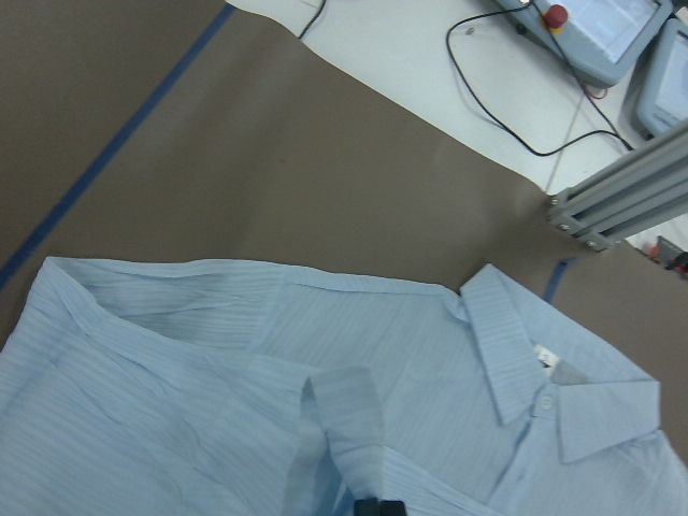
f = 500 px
Can you estimate how far point (x=86, y=399) is from point (x=436, y=148)?
(A) 918 mm
(B) 373 mm
(C) 585 mm
=> (B) 373 mm
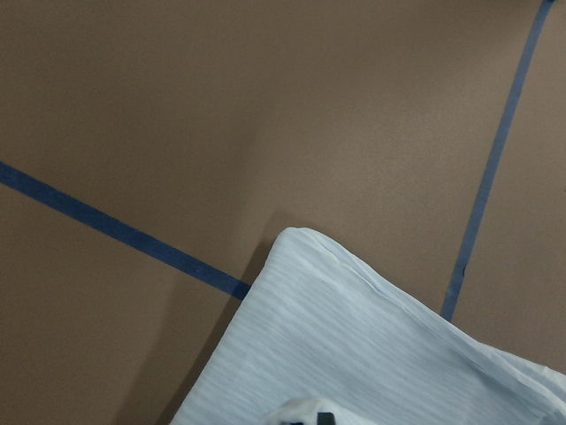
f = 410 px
Can you estimate how far point (x=466, y=14) is from point (x=520, y=284)?
(A) 305 mm
(B) 215 mm
(C) 151 mm
(D) 107 mm
=> (B) 215 mm
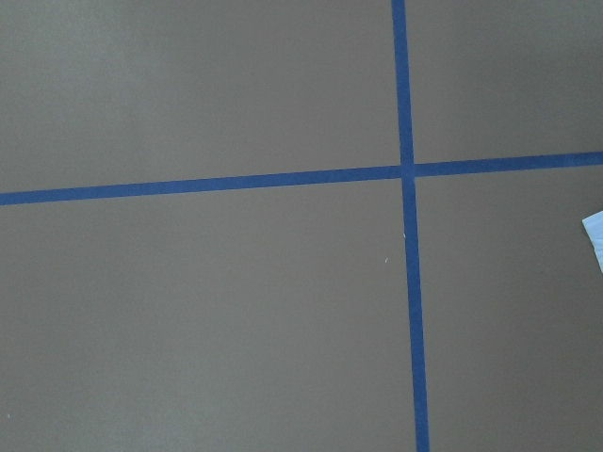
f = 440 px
Can you estimate how far point (x=586, y=408) is from point (x=445, y=198)?
(A) 760 mm
(B) 381 mm
(C) 191 mm
(D) 96 mm
=> (C) 191 mm
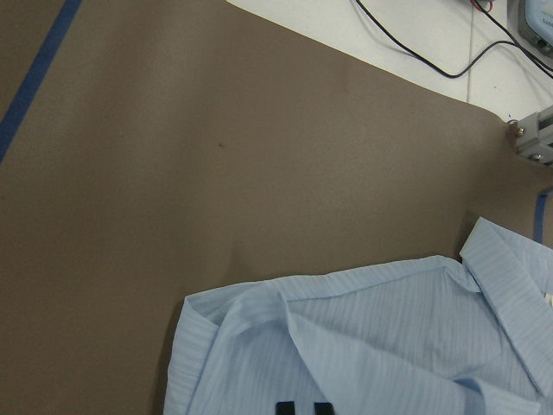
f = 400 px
Can you estimate how far point (x=220, y=20) is from point (x=282, y=142)?
(A) 58 mm
(B) 104 mm
(C) 33 mm
=> (B) 104 mm
